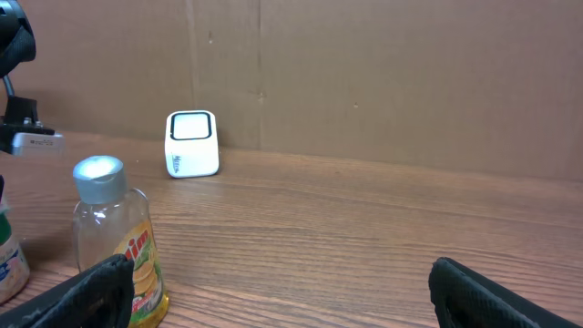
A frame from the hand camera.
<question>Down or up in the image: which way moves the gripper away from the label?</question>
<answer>up</answer>
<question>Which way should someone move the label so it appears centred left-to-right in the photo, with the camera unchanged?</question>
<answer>right</answer>
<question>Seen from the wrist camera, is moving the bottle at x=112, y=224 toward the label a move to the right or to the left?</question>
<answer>left</answer>
